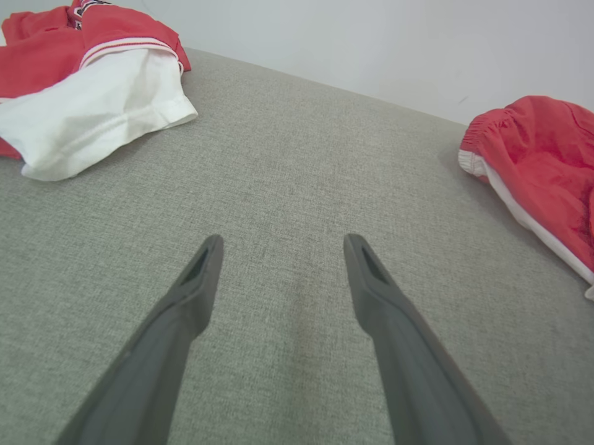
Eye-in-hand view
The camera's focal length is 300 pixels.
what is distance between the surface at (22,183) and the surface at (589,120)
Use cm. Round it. A straight line from the surface at (22,183) to the surface at (589,120) would be 45 cm long.
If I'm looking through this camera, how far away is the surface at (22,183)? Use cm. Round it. From where the picture was taken, the surface at (22,183) is about 17 cm away.
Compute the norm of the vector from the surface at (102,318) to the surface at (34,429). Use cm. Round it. The surface at (102,318) and the surface at (34,429) sit about 5 cm from each other.
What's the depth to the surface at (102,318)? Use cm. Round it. The scene depth at the surface at (102,318) is 13 cm.
